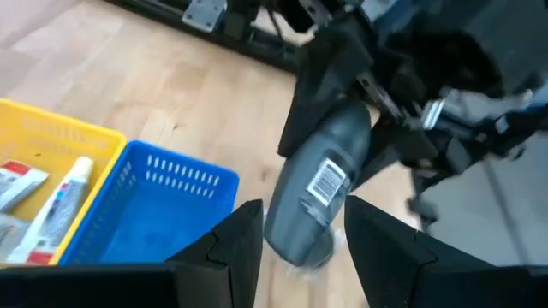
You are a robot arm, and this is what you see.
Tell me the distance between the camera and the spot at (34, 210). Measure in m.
Approximately 0.249 m
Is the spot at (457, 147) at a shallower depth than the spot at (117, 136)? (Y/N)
Y
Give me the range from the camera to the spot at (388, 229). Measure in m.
Approximately 0.076 m
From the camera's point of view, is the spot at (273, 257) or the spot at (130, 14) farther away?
The spot at (130, 14)
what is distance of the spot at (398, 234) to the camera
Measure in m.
Approximately 0.072 m
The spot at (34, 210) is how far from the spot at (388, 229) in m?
Approximately 0.305 m
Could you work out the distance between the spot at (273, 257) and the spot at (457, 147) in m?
Approximately 0.213 m
